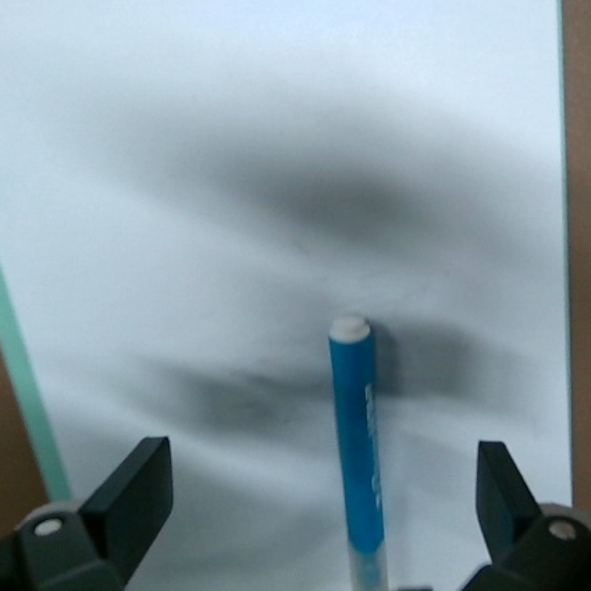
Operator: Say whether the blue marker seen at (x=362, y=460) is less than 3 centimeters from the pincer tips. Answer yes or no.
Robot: No.
